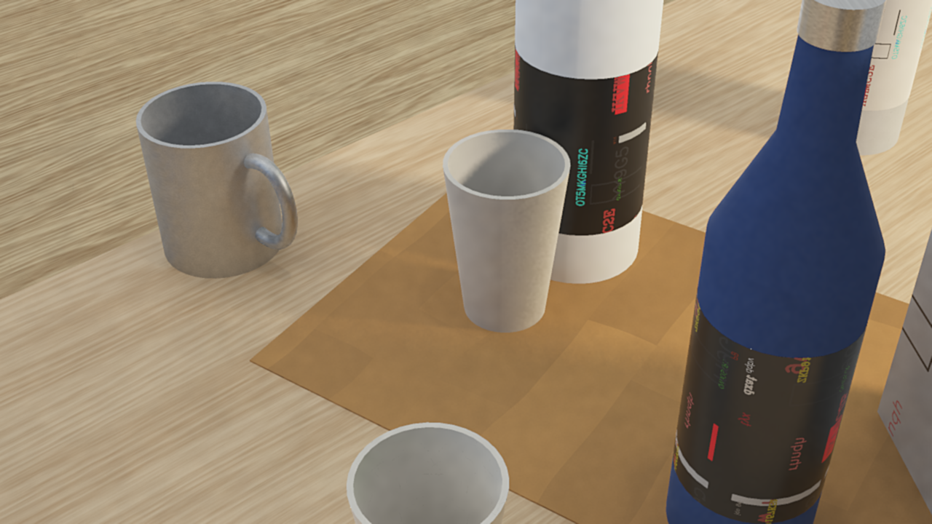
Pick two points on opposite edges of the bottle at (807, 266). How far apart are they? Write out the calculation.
Real span ≈ 7.3 cm
Edge pixels: (702, 250), (879, 277)
Span in pixels = sqrt((879 - 702)^2 + (277 - 250)^2) = 179 px
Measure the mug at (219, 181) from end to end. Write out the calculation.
Real span ≈ 13.3 cm
Edge pixels: (198, 83), (240, 274)
Span in pixels = sqrt((240 - 198)^2 + (274 - 83)^2) = 196 px
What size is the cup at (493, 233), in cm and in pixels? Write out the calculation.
Real span ≈ 12.6 cm
Edge pixels: (477, 325), (512, 130)
Span in pixels = sqrt((512 - 477)^2 + (325 - 130)^2) = 198 px
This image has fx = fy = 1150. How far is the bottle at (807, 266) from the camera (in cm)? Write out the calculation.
Distance from the camera = focal length * real span / span in pixels = 1150 * 7.3 / 179 = 46.9 cm
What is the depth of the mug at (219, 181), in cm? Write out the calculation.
Distance from the camera = focal length * real span / span in pixels = 1150 * 13.3 / 196 = 78.0 cm
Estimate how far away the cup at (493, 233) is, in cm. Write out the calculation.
Distance from the camera = focal length * real span / span in pixels = 1150 * 12.6 / 198 = 73.2 cm
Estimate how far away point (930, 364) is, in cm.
60.5
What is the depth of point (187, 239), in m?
0.77
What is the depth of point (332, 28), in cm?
244.7
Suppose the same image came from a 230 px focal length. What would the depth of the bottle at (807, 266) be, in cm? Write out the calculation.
Distance from the camera = focal length * real span / span in pixels = 230 * 7.3 / 179 = 9.4 cm
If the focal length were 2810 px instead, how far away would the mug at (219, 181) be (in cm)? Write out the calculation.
Distance from the camera = focal length * real span / span in pixels = 2810 * 13.3 / 196 = 190.7 cm
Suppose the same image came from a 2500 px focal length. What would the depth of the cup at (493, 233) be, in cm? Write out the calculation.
Distance from the camera = focal length * real span / span in pixels = 2500 * 12.6 / 198 = 159.1 cm
